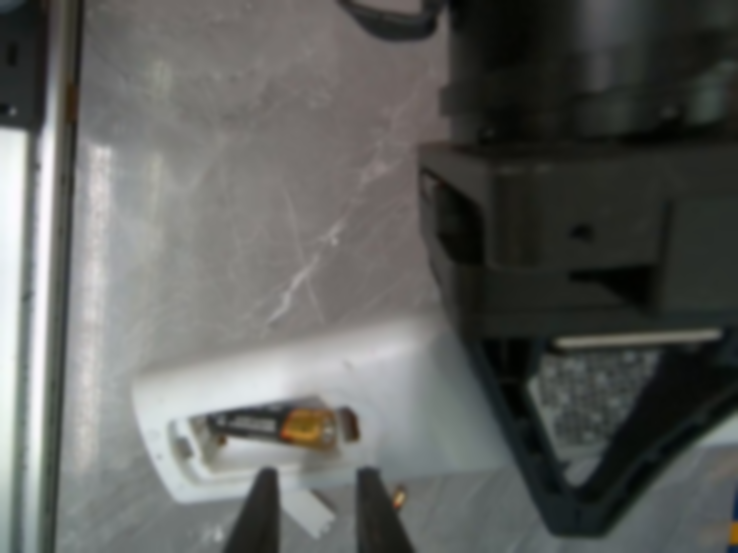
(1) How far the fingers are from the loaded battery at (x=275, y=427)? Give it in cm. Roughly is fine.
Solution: 2
